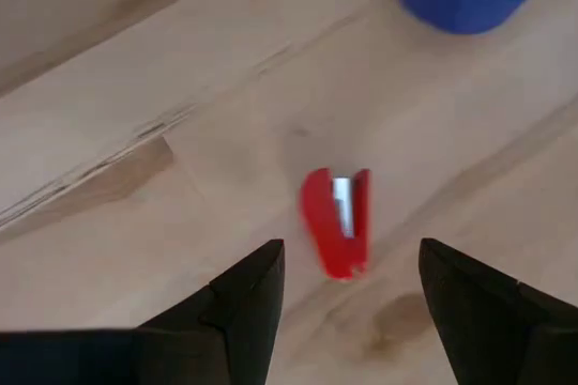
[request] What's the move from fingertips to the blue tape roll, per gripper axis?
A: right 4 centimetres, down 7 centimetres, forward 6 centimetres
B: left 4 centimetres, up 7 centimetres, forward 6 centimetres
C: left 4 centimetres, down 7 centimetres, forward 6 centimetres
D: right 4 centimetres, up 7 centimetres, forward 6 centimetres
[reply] D
